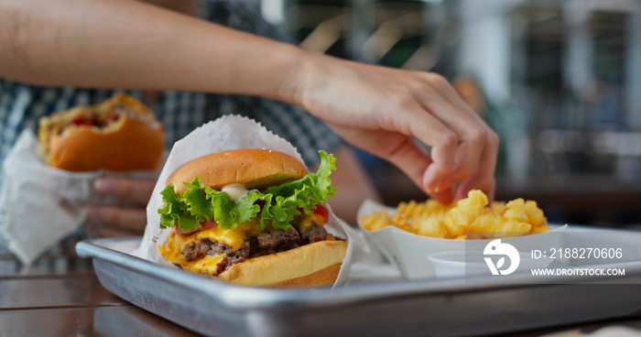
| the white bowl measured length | 0.076 meters |
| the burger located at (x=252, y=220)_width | 0.119 meters |
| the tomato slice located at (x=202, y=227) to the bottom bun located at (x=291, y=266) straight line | 0.069 meters |
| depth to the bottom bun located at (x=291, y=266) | 0.512 meters |
